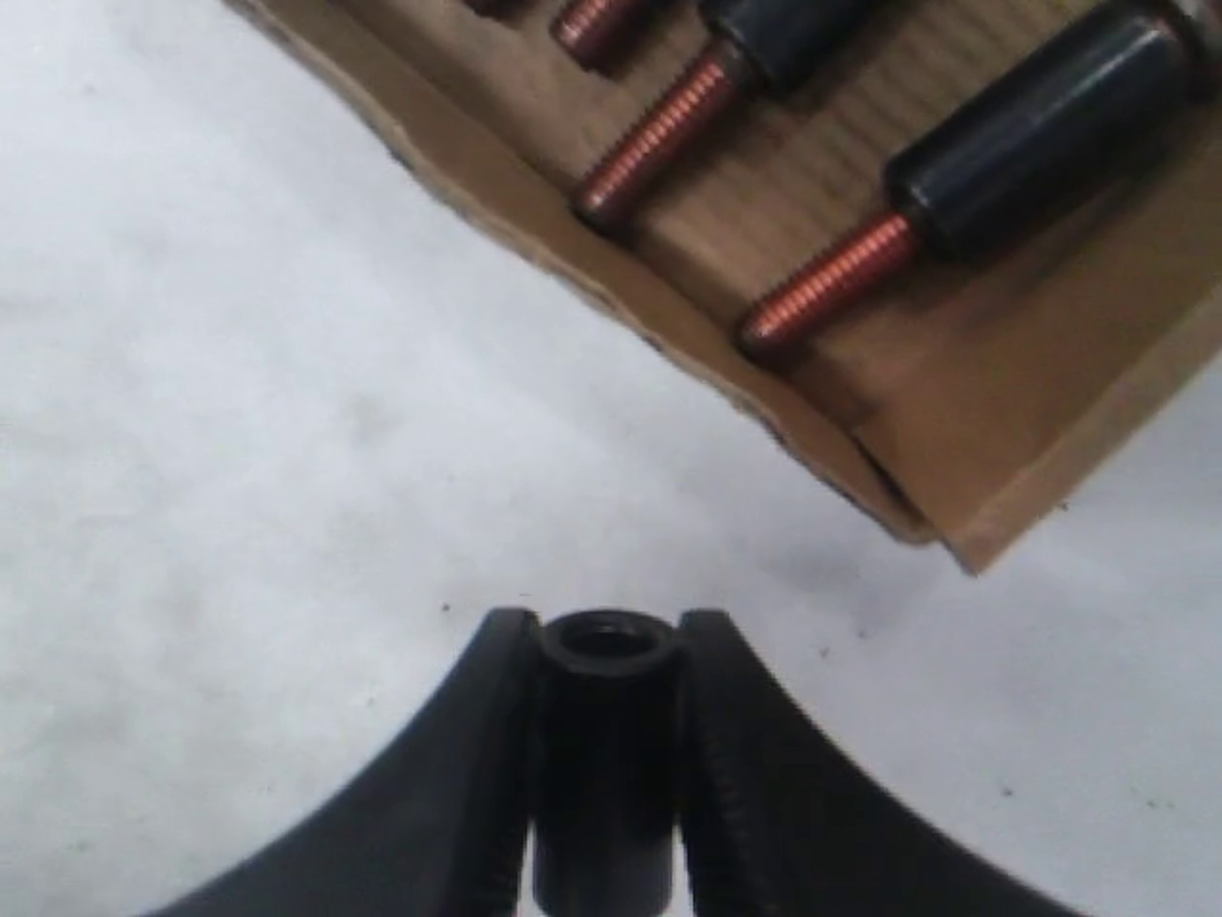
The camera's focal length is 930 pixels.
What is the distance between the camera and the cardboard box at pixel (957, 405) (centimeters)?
Close to 13.0 centimeters.

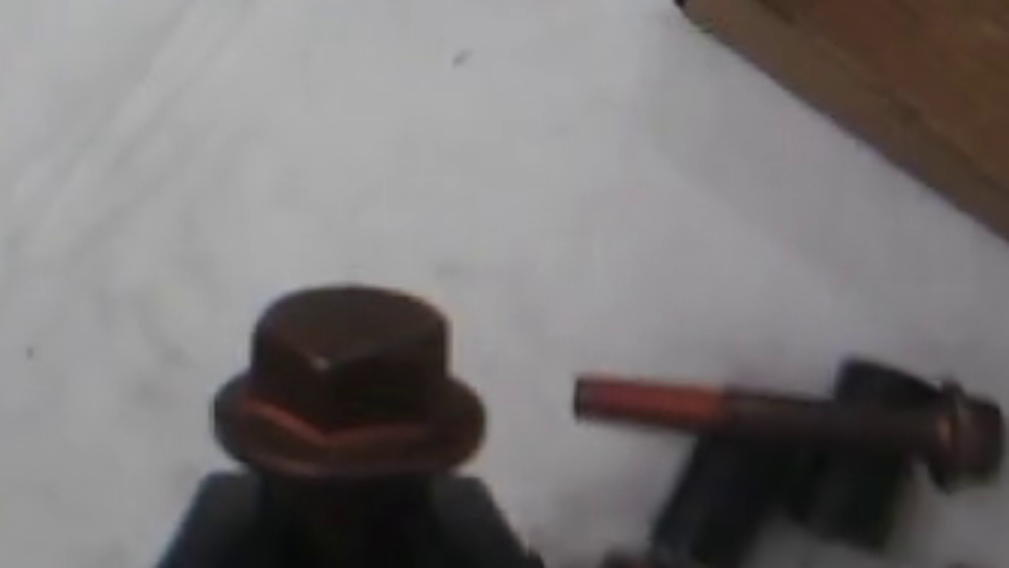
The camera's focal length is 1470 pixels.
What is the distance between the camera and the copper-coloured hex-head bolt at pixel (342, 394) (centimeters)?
Close to 10.9 centimeters.

